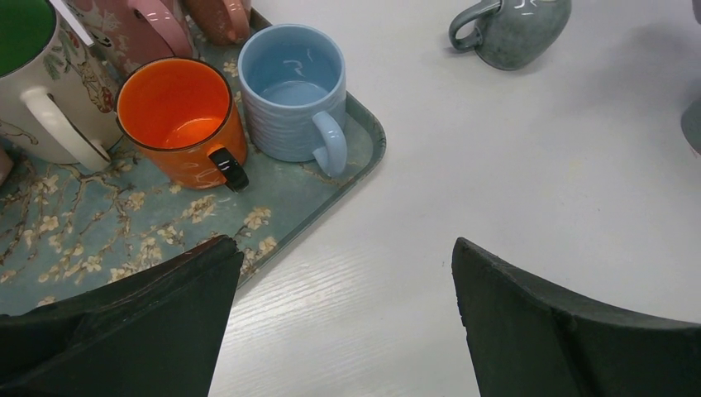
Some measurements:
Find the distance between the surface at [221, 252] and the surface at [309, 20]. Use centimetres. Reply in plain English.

Measured in 3D, the distance from the surface at [221, 252] to the surface at [309, 20] is 39.1 centimetres.

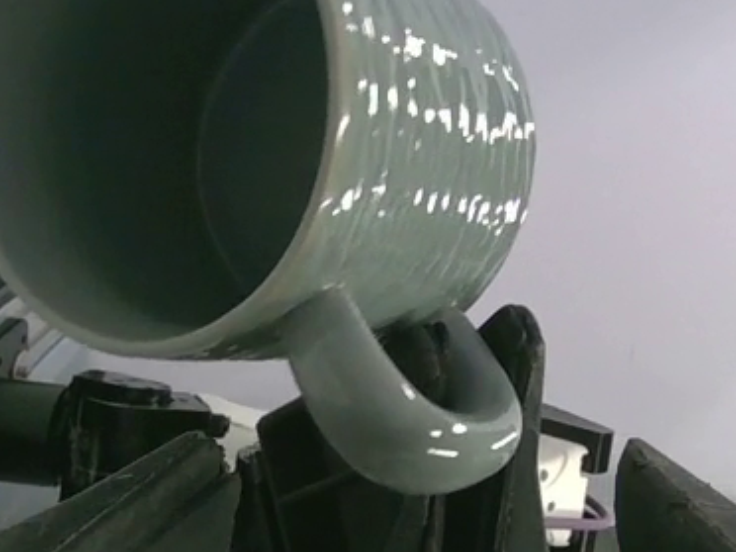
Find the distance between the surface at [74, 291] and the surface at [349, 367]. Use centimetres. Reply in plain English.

Measured in 3D, the distance from the surface at [74, 291] to the surface at [349, 367] is 6.9 centimetres.

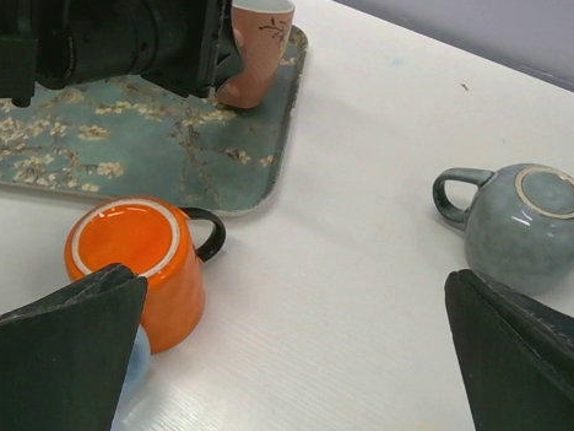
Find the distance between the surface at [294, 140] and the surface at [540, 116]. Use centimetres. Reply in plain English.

Measured in 3D, the distance from the surface at [294, 140] to the surface at [540, 116] is 27.9 centimetres.

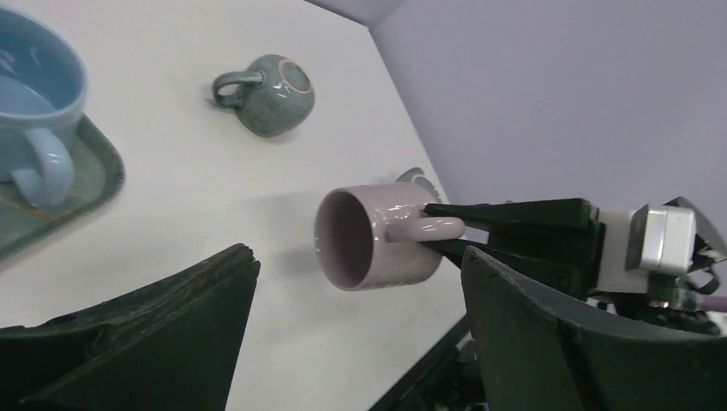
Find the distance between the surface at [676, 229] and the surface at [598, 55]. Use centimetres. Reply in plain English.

Measured in 3D, the distance from the surface at [676, 229] to the surface at [598, 55] is 60.9 centimetres.

